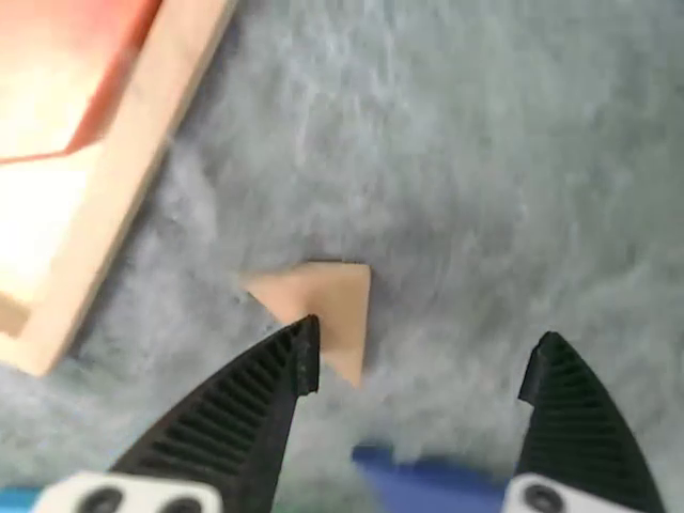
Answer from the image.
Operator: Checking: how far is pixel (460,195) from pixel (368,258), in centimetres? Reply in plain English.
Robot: Looks like 2.6cm.
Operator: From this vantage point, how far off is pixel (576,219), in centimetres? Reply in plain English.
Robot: Looks like 11.3cm.
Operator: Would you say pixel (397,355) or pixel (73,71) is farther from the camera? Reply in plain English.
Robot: That's pixel (397,355).
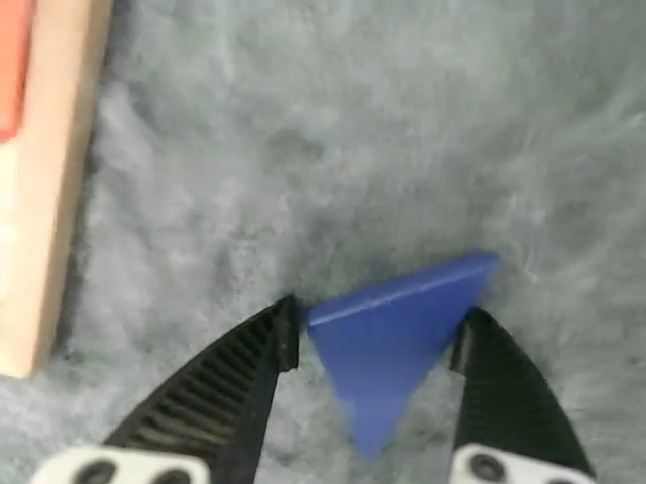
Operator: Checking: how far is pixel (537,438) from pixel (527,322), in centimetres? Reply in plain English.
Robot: Looks like 4.2cm.
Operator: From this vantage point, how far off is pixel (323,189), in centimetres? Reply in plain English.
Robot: Looks like 10.6cm.
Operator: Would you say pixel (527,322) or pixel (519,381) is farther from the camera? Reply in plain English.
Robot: That's pixel (527,322).
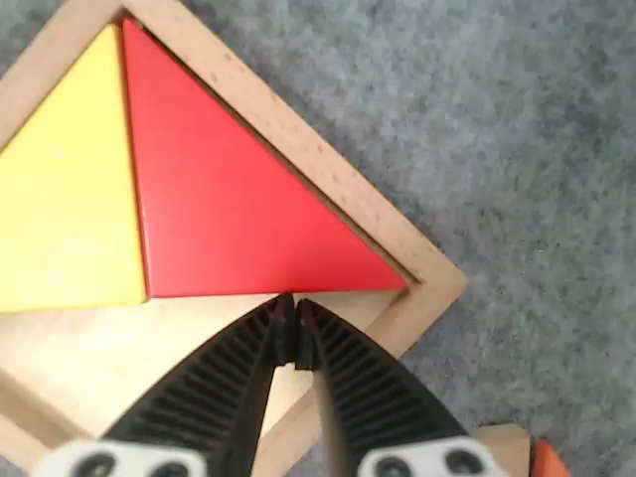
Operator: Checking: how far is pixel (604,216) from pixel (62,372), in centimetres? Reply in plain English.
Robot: Looks like 16.5cm.
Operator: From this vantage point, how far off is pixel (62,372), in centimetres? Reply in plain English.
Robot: Looks like 13.3cm.
